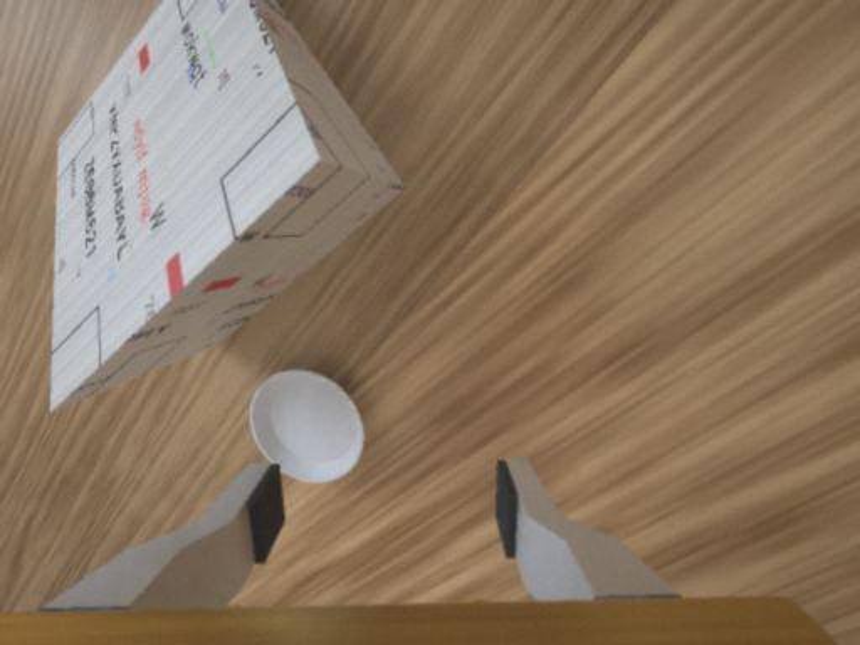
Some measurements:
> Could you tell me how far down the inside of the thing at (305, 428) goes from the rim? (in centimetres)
0.7
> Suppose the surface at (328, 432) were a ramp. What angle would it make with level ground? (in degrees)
0
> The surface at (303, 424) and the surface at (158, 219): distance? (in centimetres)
10.6
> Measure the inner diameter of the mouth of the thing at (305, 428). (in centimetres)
5.3
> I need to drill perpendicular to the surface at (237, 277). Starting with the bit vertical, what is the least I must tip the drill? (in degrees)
90
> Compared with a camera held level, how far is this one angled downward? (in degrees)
72
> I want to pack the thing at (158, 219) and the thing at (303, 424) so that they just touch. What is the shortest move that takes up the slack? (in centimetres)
2.7
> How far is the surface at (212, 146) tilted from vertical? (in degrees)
59
